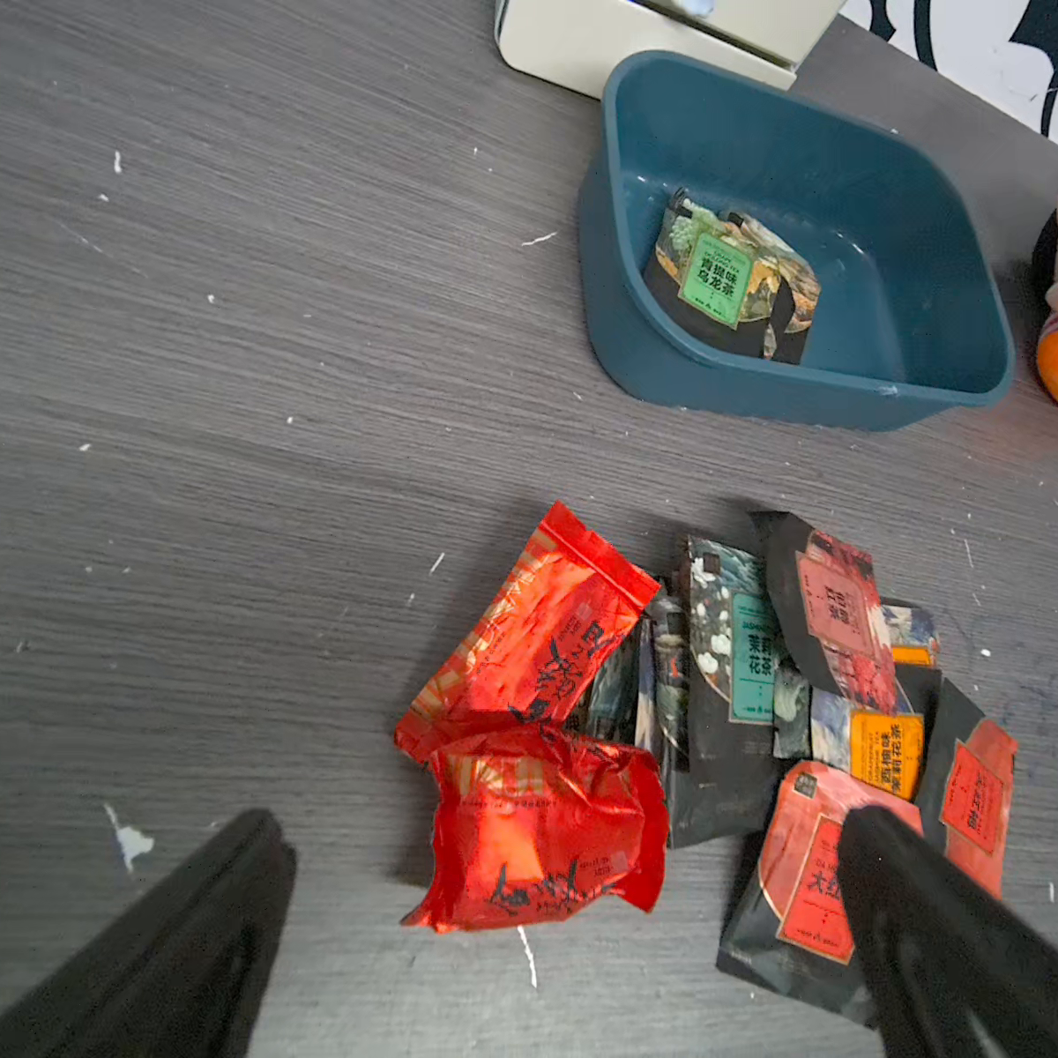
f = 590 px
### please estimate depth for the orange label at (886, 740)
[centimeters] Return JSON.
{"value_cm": 27.1}

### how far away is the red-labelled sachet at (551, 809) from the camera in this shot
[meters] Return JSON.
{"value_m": 0.201}

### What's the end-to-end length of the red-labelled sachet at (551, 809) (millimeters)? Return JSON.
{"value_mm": 83}

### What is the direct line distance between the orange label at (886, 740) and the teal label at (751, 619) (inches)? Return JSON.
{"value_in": 3.5}

